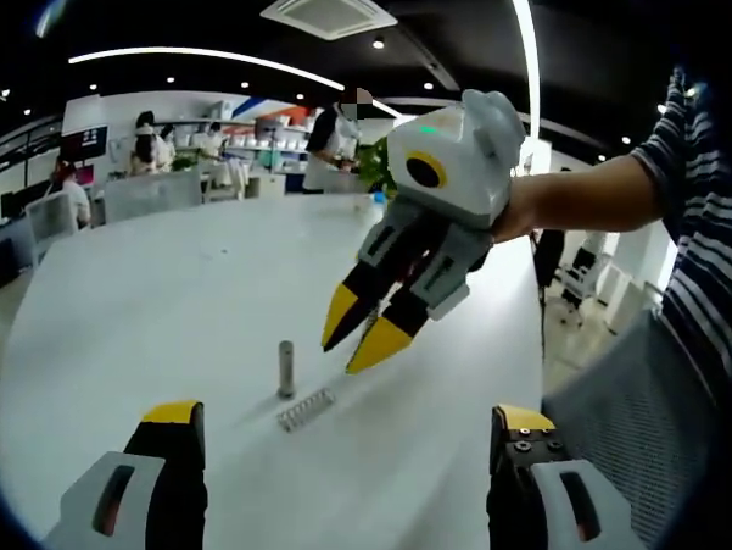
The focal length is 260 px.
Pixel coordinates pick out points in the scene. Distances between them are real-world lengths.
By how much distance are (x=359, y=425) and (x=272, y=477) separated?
0.084m

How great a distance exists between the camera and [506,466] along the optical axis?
0.205 feet

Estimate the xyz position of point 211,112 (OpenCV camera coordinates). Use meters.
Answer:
(-3.067, -3.349, 3.770)

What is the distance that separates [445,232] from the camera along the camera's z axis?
0.170m

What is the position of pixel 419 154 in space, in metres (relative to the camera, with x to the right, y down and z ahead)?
(0.030, -0.066, 0.128)

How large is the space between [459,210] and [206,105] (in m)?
5.872

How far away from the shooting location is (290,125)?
15.672 ft

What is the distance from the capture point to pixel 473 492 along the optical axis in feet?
0.428

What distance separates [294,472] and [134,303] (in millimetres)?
324

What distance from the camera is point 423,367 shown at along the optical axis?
265mm

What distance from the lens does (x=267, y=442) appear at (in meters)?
0.154

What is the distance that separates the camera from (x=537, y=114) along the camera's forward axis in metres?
2.907

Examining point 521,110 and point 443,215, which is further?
point 521,110

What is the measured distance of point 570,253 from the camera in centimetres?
328.4

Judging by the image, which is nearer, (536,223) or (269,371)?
(536,223)

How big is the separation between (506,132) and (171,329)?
357 millimetres

